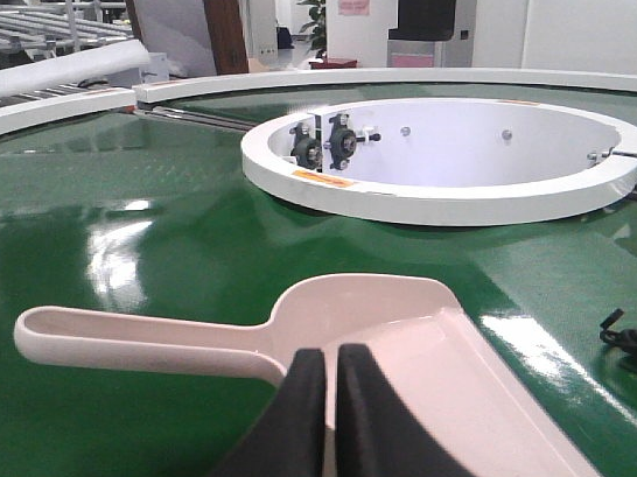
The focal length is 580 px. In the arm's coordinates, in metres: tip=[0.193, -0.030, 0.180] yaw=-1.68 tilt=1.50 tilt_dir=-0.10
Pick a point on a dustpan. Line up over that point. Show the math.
Dustpan: at (461, 372)
Going straight down, the gripper lands at: (327, 386)
Offset right in the image ≈ 0.084 m
Offset up in the image ≈ 0.214 m
Image right, in the arm's axes = (cos(yaw), sin(yaw)) = (cos(-1.68), sin(-1.68)) = (-0.109, -0.994)
Image up, in the arm's axes = (-sin(yaw), cos(yaw)) = (0.994, -0.109)
Move = offset right × image right + offset up × image up = 0.084 × (-0.109, -0.994) + 0.214 × (0.994, -0.109) = (0.204, -0.107) m
Goal = tip + move = (0.193, -0.030) + (0.204, -0.107) = (0.397, -0.137) m
Distance to move = √(0.204² + (-0.107)²) = 0.230 m
Already lined up (within 0.02 m)? 0.230 ≥ 0.02, so no
